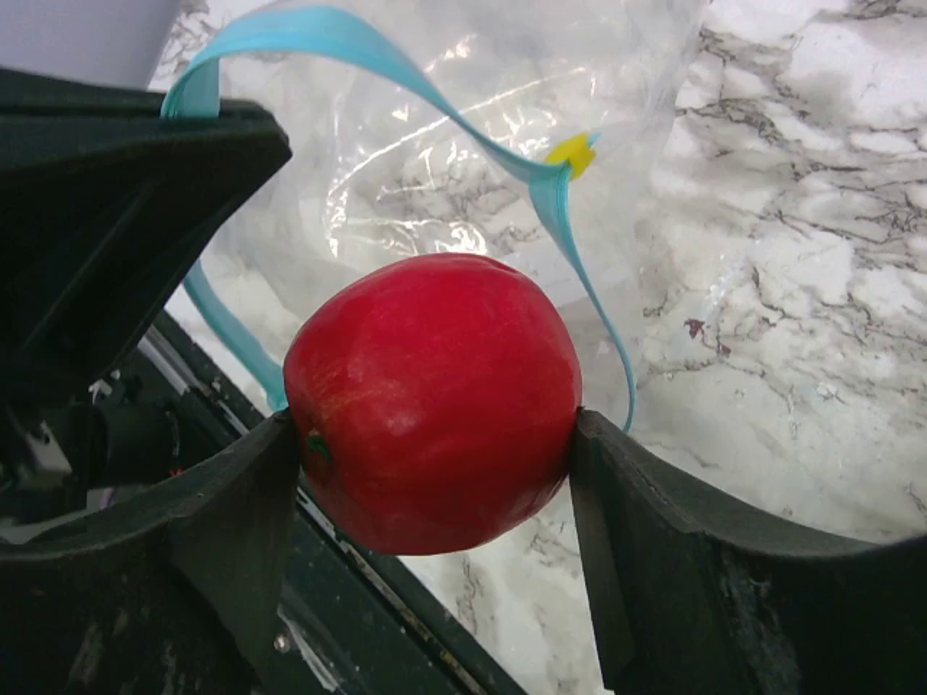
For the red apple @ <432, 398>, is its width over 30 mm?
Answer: Yep
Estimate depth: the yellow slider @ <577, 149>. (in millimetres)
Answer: Approx. 154 mm
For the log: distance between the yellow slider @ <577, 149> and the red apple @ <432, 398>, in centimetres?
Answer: Approx. 8.4 cm
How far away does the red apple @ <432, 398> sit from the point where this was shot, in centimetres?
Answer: Approx. 11.5 cm
